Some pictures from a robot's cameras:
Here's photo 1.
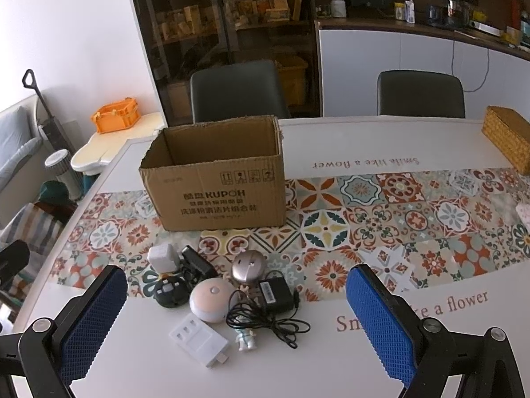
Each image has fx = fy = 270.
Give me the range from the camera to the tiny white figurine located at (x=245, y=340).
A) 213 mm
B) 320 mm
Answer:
B
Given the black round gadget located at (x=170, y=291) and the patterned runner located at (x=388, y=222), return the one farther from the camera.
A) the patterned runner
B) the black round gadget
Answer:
A
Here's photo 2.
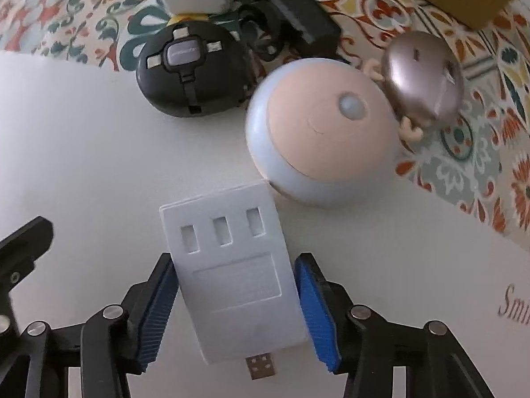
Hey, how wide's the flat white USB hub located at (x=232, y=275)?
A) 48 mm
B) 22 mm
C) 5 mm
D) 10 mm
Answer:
A
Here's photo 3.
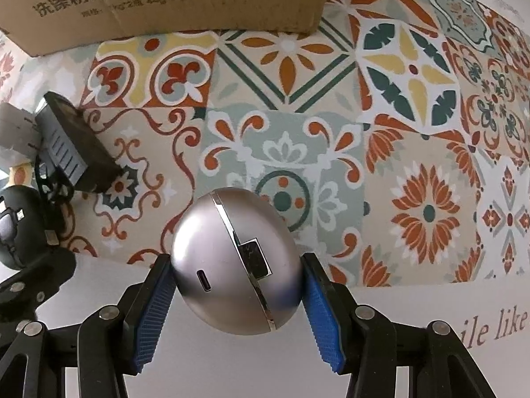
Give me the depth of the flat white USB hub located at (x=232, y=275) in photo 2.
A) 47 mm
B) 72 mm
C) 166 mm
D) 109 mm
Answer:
D
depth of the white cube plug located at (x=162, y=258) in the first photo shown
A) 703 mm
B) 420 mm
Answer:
B
